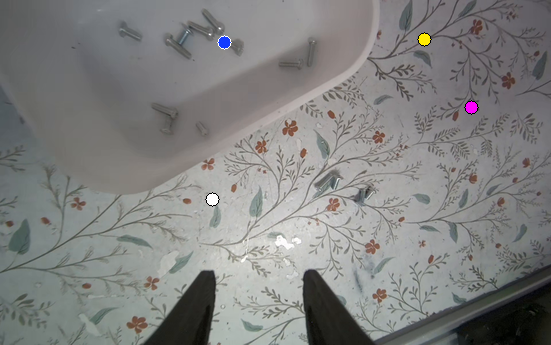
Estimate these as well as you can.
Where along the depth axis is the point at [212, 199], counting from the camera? 205 mm
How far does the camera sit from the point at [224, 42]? 186 mm
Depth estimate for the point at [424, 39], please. 210 mm
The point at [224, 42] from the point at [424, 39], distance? 216 mm
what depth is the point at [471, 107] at 228 mm
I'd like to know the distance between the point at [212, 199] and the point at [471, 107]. 317 mm
